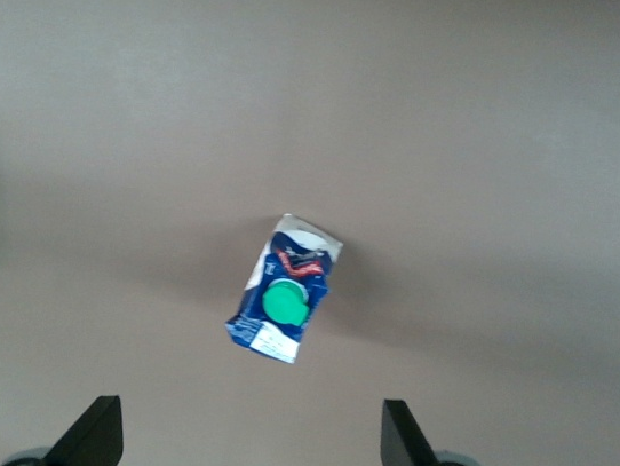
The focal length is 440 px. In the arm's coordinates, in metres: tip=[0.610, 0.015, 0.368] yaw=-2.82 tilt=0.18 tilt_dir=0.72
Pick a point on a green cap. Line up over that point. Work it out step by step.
Green cap: pixel (284, 299)
Spot straight below the gripper: (310, 280)
Gap right in the picture ≈ -0.018 m
Gap up in the picture ≈ -0.011 m
Picture right, in the arm's axes = (cos(yaw), sin(yaw)) = (cos(-2.82), sin(-2.82)) = (-0.949, -0.316)
Picture up, in the arm's axes = (-sin(yaw), cos(yaw)) = (0.316, -0.949)
Move = gap right · picture right + gap up · picture up = -0.018 · (-0.949, -0.316) + (-0.011) · (0.316, -0.949) = (0.014, 0.016) m
Target = tip + move = (0.610, 0.015) + (0.014, 0.016) = (0.624, 0.031) m
Length of the move = √(0.014² + 0.016²) = 0.021 m
Lined up already (within 0.02 m)? 0.021 ≥ 0.02, so no
